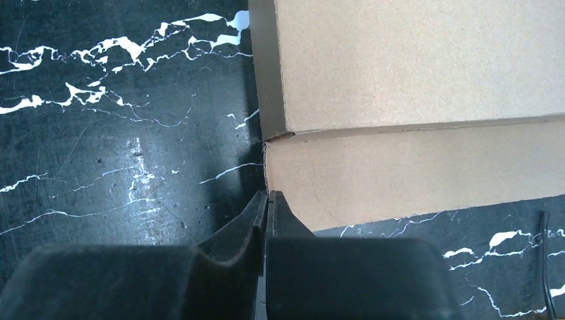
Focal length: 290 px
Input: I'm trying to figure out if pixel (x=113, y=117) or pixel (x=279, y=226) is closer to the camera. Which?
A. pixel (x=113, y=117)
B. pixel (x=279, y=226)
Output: B.
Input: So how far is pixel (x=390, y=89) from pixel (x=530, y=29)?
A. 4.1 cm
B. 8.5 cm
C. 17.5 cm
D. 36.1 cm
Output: B.
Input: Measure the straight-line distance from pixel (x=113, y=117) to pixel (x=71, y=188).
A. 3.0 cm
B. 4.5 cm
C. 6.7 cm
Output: B.
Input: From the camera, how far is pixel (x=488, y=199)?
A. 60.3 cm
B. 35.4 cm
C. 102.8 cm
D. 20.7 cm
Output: D.
